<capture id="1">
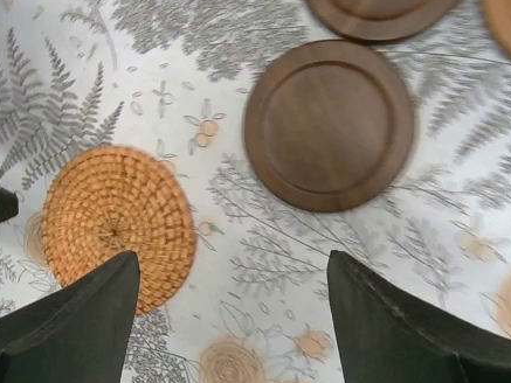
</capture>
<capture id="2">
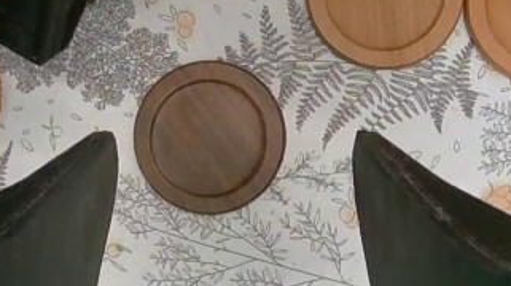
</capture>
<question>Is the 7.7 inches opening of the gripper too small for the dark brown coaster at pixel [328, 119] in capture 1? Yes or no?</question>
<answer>no</answer>
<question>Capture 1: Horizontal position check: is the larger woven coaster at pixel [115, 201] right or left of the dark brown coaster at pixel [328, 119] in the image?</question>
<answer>left</answer>
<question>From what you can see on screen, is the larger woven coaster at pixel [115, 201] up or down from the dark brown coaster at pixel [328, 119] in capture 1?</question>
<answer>down</answer>
